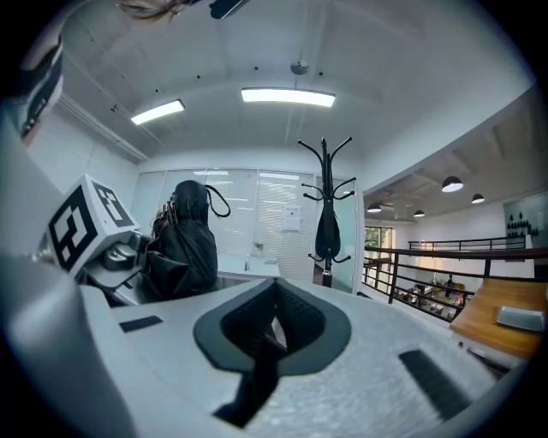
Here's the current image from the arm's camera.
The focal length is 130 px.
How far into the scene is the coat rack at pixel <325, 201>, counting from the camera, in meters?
About 0.67 metres

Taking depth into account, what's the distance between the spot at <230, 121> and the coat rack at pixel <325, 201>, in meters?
About 3.21 metres

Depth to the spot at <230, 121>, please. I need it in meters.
About 2.58 metres

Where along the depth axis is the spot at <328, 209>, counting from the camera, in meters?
About 0.66 metres

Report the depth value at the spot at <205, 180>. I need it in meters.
About 2.46 metres

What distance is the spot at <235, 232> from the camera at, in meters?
About 2.29 metres

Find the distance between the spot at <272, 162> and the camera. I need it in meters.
About 2.51 metres

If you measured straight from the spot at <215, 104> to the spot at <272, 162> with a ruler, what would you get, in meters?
About 1.87 metres

